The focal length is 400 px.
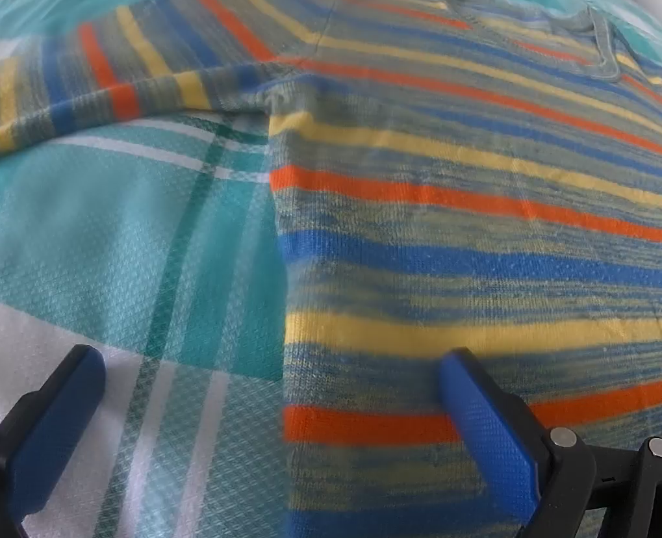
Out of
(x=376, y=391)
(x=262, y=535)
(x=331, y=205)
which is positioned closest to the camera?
(x=262, y=535)

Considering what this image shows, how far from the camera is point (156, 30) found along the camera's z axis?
17.3cm

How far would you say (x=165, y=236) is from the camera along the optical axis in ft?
0.386

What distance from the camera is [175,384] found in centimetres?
9.6

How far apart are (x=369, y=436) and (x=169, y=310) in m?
0.065

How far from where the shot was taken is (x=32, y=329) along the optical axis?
93 mm

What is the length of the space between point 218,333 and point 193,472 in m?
0.039

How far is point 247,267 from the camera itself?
11.8cm

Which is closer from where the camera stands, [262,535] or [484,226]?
[262,535]

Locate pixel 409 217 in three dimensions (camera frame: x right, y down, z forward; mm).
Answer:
(26, -17, 129)

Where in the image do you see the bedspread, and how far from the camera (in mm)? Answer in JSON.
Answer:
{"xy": [93, 262], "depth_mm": 108}

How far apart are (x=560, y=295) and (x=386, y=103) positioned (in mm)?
104

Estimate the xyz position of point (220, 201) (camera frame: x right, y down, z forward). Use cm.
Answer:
(-3.6, -2.2, 12.8)

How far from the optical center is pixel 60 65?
0.151m

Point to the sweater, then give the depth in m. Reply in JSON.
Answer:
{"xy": [502, 223], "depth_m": 0.135}

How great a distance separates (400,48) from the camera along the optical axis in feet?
0.621

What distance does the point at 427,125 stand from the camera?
15.7 centimetres

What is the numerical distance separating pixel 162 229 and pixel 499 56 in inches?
8.51

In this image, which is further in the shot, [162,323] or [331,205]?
[331,205]
